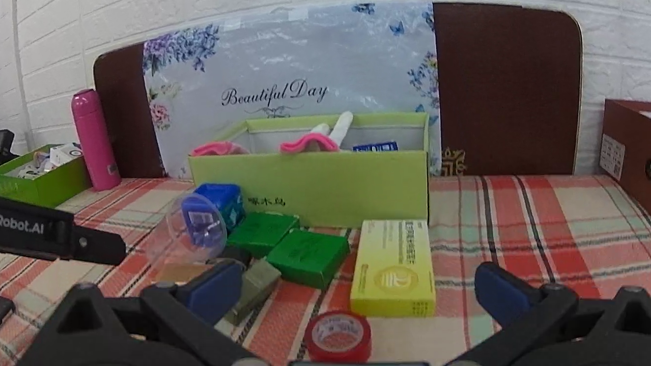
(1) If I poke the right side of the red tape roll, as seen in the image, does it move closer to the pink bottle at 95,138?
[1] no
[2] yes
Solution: [2]
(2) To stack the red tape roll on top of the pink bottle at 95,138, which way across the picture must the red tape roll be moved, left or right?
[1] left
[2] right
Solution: [1]
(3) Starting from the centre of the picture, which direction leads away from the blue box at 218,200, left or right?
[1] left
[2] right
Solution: [2]
